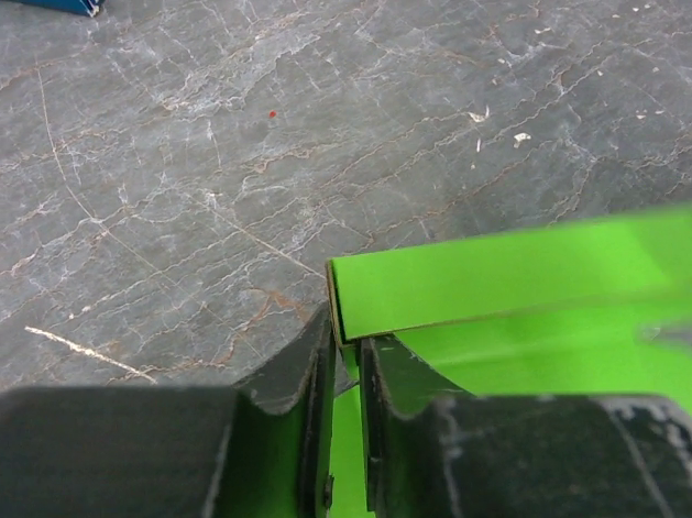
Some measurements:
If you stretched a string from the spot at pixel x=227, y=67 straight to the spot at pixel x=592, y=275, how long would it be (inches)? About 8.6 inches.
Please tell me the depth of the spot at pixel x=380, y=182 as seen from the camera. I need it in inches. Depth: 8.4 inches.
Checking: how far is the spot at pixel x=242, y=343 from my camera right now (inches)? Roughly 7.5 inches.
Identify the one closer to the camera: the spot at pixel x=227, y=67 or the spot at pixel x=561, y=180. The spot at pixel x=561, y=180 is nearer the lens.
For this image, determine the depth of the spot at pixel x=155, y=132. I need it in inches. Roughly 9.1 inches from the viewpoint.
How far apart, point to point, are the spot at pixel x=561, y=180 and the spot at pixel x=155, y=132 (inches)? I'd say 8.3 inches.
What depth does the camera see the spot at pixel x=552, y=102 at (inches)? That's 8.9 inches.
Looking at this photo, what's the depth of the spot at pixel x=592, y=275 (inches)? Roughly 4.4 inches.
